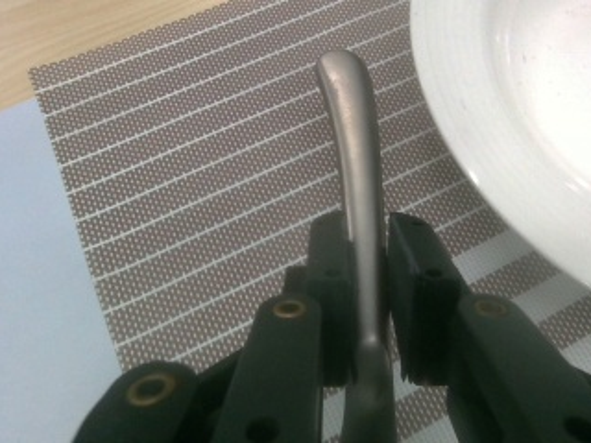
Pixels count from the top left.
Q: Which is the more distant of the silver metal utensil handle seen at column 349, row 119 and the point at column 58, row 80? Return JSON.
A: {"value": "point at column 58, row 80"}
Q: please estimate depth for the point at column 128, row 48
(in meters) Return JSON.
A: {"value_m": 0.181}
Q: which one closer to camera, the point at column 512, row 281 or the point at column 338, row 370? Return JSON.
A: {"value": "point at column 338, row 370"}
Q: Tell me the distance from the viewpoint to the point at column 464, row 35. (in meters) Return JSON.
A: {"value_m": 0.137}
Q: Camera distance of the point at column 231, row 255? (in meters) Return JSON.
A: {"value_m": 0.151}
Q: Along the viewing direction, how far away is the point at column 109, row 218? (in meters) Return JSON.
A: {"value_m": 0.159}
